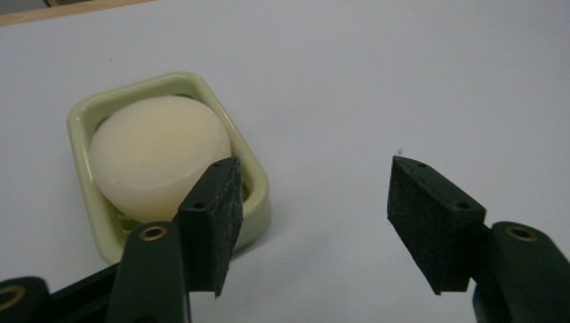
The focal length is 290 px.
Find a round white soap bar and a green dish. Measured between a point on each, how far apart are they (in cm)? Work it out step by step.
Round white soap bar: pixel (160, 139), depth ≈ 14.3 cm
Green dish: pixel (113, 225), depth ≈ 13.8 cm
Offset across the image ≈ 4.6 cm
Depth offset = 14.3 - 13.8 = 0.5 cm
Distance = sqrt(offset across the image^2 + depth offset^2) = sqrt(4.6^2 + 0.5^2) = 4.6 cm
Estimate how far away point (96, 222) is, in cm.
13.4
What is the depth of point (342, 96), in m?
0.244
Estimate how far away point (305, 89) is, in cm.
24.6
